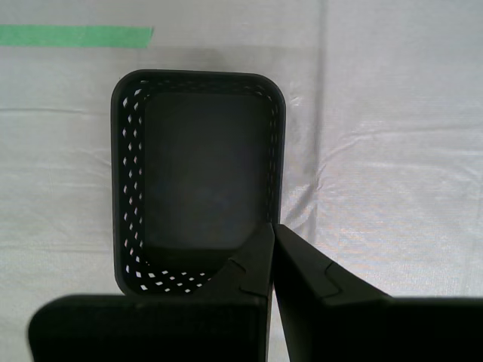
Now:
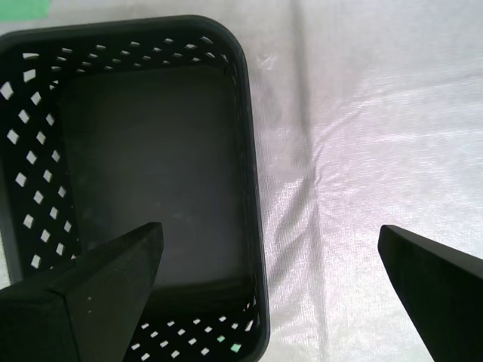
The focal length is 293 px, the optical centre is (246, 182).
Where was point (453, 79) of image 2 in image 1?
[424, 129]
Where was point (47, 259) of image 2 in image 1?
[130, 216]
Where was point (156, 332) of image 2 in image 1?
[192, 278]
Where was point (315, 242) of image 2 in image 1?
[311, 231]
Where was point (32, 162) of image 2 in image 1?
[130, 150]
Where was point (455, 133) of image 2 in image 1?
[420, 166]
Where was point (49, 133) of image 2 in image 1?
[139, 130]
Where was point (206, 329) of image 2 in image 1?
hidden
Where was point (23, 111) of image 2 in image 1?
[129, 115]
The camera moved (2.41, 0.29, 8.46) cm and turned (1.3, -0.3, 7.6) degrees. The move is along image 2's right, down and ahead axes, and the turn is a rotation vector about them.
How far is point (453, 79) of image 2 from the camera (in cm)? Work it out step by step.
Same point in image 1: (424, 129)
Lens distortion: small
Corrected for the turn = (424, 129) rotated by (-1.3, 0.3, -7.6) degrees = (417, 113)
Disparity in x = 417 - 453 = -36 px
Pixels from centre = 417 - 246 = 171 px
Depth = (focal length * move right - pixels from centre * move ahead) / disparity = (293 * 2.41 - 171 * 8.46) / (-36) = (706.13 - 1446.66) / (-36) = -740.53 / (-36) = 20.6 cm
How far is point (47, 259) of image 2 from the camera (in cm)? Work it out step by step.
Same point in image 1: (130, 216)
Lens distortion: small
Corrected for the turn = (130, 216) rotated by (-1.3, 0.3, -7.6) degrees = (137, 238)
Disparity in x = 137 - 47 = 90 px
Pixels from centre = 137 - 246 = -109 px
Depth = (focal length * move right - pixels from centre * move ahead) / disparity = (293 * 2.41 - (-109) * 8.46) / 90 = (706.13 - (-922.14)) / 90 = 1628.27 / 90 = 18.1 cm
